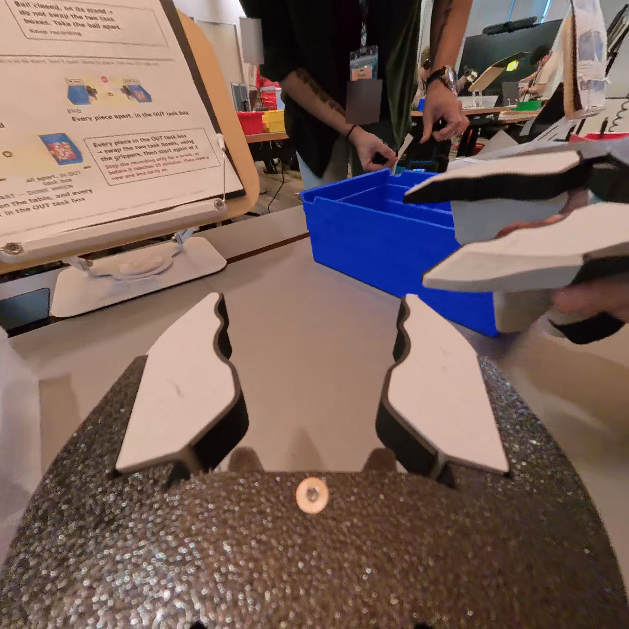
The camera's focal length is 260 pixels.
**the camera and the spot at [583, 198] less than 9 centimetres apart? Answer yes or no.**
no

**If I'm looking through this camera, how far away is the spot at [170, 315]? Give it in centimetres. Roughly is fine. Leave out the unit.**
32

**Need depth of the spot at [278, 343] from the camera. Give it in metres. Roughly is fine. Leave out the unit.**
0.28

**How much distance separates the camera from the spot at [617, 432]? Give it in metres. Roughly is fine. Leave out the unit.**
0.19

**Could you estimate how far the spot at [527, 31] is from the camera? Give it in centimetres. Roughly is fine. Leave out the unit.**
442

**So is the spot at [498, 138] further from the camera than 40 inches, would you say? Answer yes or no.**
yes

